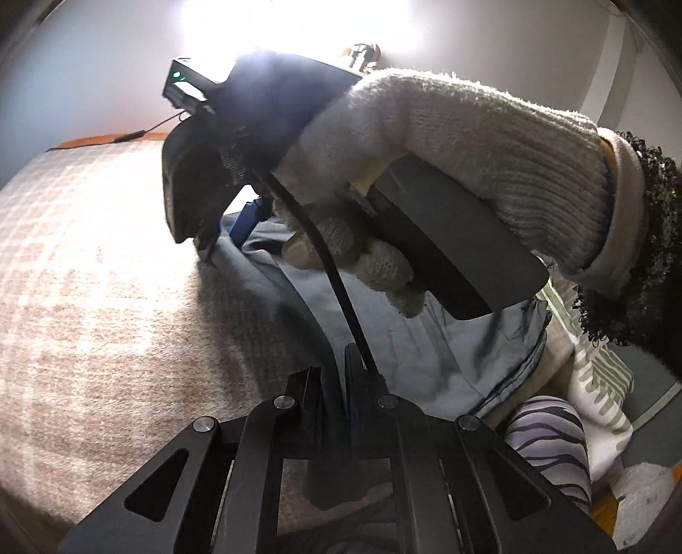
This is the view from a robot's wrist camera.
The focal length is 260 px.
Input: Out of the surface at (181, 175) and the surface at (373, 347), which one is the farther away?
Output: The surface at (373, 347).
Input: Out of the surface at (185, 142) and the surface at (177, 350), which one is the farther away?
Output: The surface at (177, 350).
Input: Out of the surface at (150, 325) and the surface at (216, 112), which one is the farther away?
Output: The surface at (150, 325).
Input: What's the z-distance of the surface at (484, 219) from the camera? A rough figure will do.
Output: About 0.08 metres.
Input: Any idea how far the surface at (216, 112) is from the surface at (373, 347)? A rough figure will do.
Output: About 0.19 metres.
